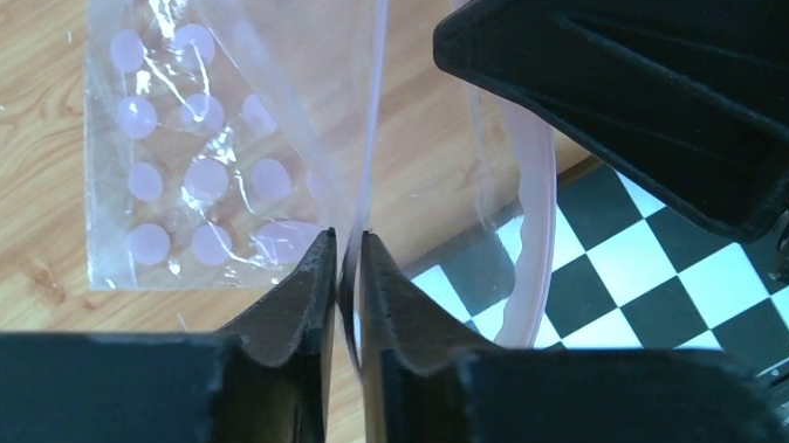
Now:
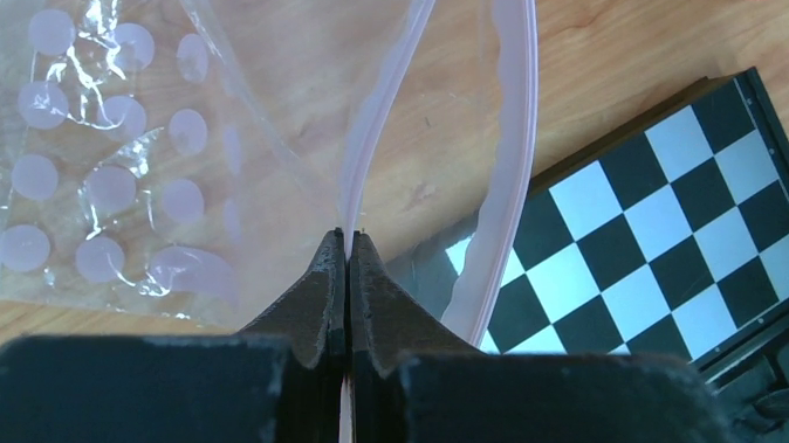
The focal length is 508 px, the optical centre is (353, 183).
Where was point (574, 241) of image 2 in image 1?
[642, 218]
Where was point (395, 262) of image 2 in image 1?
[449, 243]
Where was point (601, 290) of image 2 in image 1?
[678, 271]
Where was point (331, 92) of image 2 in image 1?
[377, 76]
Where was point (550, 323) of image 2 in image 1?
[617, 306]
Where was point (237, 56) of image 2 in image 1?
[284, 48]
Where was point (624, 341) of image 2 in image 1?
[708, 328]
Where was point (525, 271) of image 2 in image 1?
[585, 251]
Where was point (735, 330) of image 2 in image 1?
out of view
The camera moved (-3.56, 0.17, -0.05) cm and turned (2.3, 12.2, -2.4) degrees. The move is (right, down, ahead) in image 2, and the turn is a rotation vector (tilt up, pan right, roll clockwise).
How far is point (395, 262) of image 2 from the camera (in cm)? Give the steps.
Match in image 1: (449, 243)
Lens distortion: small
Corrected for the turn = (449, 243) rotated by (-2.3, -12.2, 2.4) degrees = (337, 264)
Parallax in x = 337 − 395 = -58 px
Pixels from centre = 337 − 353 = -16 px
Depth = (focal length × move right − pixels from centre × move ahead) / parallax = (508 × (-3.56) − (-16) × (-0.05)) / (-58) = (-1808.48 − 0.8) / (-58) = -1809.28 / (-58) = 31.2 cm
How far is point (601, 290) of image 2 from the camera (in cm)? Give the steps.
Match in image 1: (678, 271)
Lens distortion: small
Corrected for the turn = (678, 271) rotated by (-2.3, -12.2, 2.4) degrees = (540, 292)
Parallax in x = 540 − 601 = -61 px
Pixels from centre = 540 − 353 = 187 px
Depth = (focal length × move right − pixels from centre × move ahead) / parallax = (508 × (-3.56) − 187 × (-0.05)) / (-61) = (-1808.48 − (-9.35)) / (-61) = -1799.13 / (-61) = 29.5 cm
